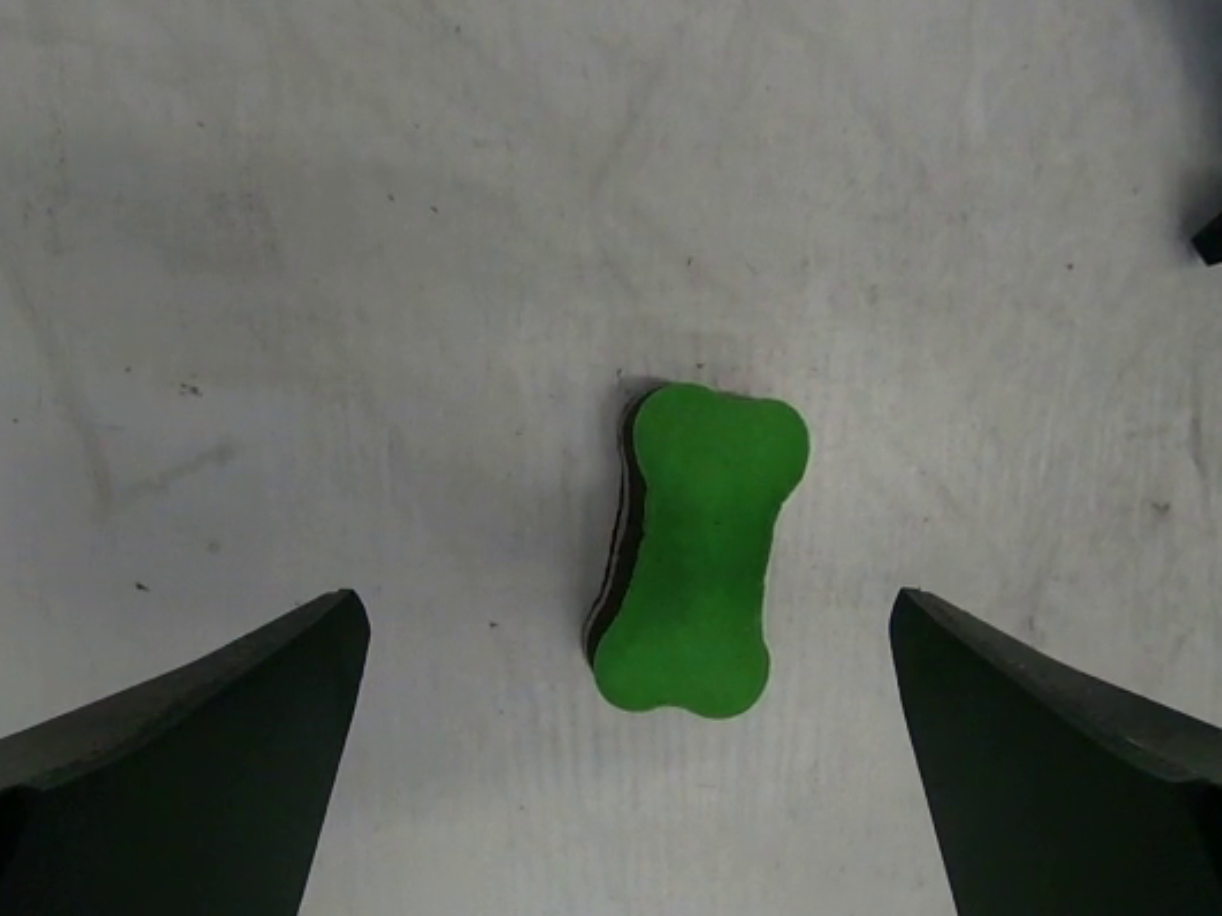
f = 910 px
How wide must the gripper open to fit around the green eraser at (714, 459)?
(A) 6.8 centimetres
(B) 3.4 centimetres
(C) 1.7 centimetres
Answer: B
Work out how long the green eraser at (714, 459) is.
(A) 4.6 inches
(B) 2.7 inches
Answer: B
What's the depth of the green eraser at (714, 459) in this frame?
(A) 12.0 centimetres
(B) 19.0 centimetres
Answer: B
